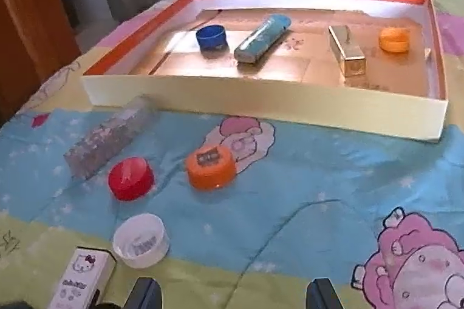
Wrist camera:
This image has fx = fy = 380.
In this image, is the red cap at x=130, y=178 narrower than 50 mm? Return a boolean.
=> true
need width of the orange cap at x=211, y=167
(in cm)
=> 2.9 cm
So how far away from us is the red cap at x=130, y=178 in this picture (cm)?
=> 23.3 cm
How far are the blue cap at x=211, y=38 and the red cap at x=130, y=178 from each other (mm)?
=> 187 mm
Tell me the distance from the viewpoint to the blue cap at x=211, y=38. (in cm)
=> 34.7 cm
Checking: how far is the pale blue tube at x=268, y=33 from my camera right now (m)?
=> 0.338 m
